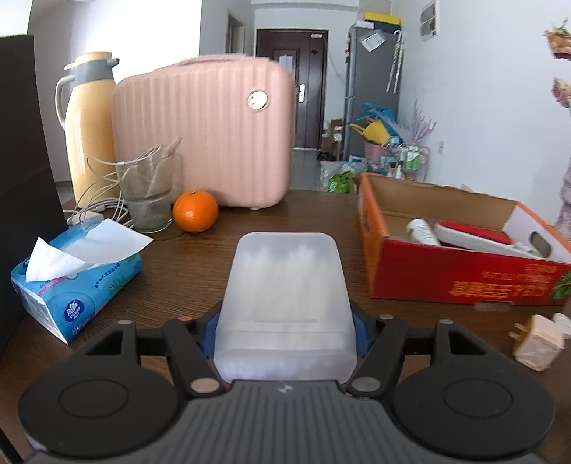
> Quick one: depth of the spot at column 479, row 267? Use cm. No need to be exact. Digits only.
22
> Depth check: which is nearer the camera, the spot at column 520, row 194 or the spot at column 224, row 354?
spot at column 224, row 354
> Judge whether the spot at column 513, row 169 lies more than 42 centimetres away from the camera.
Yes
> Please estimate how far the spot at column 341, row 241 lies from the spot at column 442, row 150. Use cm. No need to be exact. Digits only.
166
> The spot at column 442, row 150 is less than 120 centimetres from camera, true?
No
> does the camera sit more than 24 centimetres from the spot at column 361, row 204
Yes
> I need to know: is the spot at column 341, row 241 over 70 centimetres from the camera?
No
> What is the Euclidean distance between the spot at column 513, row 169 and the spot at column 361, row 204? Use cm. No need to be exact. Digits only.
100
